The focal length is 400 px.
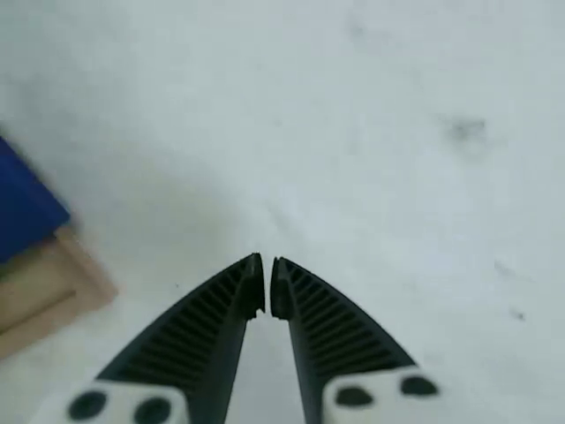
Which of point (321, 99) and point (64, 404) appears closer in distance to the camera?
point (64, 404)

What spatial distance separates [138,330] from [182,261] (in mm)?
46

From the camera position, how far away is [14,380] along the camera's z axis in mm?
200

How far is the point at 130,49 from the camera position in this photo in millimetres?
133

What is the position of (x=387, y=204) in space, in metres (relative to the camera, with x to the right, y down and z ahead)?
(0.042, -0.001, 0.153)

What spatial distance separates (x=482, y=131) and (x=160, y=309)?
0.15 metres

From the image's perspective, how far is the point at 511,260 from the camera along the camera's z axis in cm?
16.1

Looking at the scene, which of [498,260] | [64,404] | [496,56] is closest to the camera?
[64,404]

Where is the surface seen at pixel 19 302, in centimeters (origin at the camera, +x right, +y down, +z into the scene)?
(-11.5, 4.3, 17.9)

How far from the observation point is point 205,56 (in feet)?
0.44

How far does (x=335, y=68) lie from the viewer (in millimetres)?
133

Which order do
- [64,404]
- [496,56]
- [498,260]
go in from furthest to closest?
[498,260], [496,56], [64,404]

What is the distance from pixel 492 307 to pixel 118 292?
0.16m

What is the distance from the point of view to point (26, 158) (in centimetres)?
15.2

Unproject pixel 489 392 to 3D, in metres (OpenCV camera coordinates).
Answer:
(0.102, 0.090, 0.193)

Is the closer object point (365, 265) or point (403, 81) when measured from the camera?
point (403, 81)

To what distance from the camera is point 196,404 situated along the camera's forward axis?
0.08 meters

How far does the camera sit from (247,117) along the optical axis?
141mm

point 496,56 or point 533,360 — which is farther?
point 533,360

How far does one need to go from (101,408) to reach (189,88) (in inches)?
3.94

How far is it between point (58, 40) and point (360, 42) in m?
0.10

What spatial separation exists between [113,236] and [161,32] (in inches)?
3.23

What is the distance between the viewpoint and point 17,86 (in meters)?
0.14
